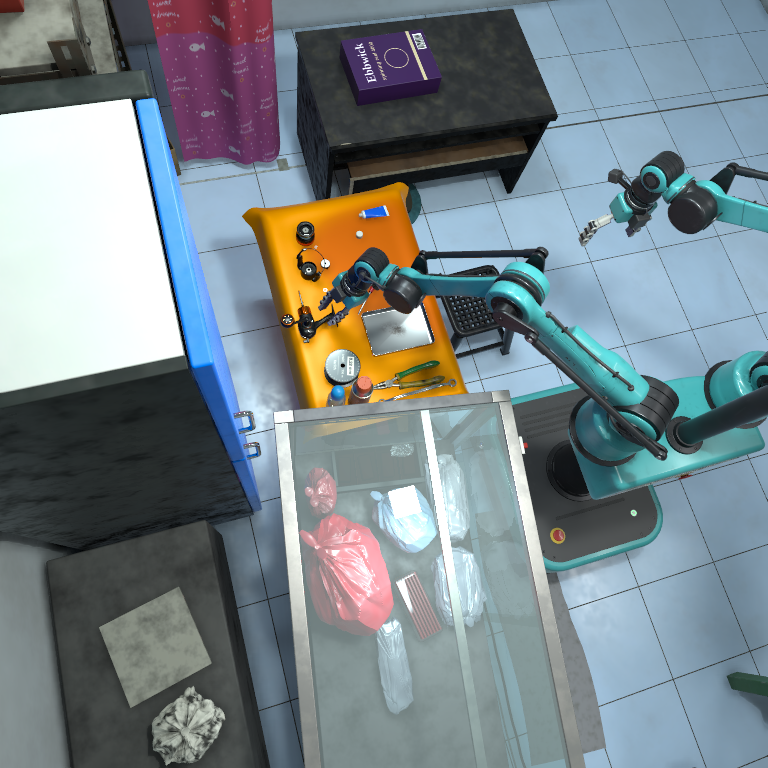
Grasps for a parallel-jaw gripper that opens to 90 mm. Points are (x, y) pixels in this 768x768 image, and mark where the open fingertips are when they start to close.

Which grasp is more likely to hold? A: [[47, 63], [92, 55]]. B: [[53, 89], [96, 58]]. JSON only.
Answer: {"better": "A", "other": "slips"}

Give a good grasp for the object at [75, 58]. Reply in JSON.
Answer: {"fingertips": [[49, 63], [90, 55]]}

